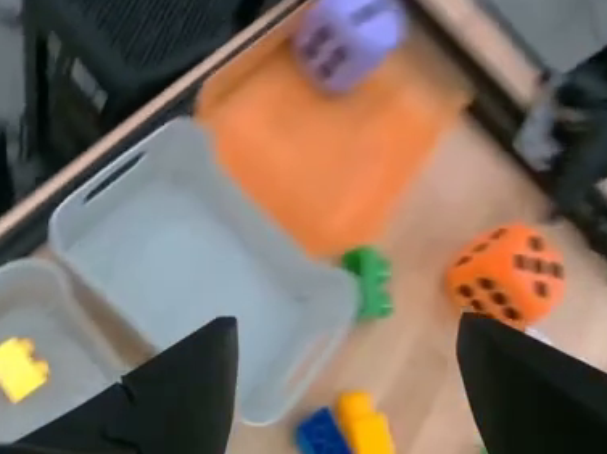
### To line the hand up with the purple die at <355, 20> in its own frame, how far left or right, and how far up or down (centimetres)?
right 4.2 centimetres, up 8.3 centimetres

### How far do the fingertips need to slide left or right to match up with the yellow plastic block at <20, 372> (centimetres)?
left 16.7 centimetres

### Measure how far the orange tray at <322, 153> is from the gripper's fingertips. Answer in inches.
around 16.9 inches

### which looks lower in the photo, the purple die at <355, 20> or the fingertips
the fingertips

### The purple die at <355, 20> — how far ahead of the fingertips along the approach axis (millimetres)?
around 432 millimetres

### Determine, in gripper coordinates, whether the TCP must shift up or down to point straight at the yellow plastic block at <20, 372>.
down

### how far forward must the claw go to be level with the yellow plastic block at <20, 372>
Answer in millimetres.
around 153 millimetres

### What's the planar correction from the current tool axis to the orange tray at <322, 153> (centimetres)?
right 1.4 centimetres, down 4.2 centimetres

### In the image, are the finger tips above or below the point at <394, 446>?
above

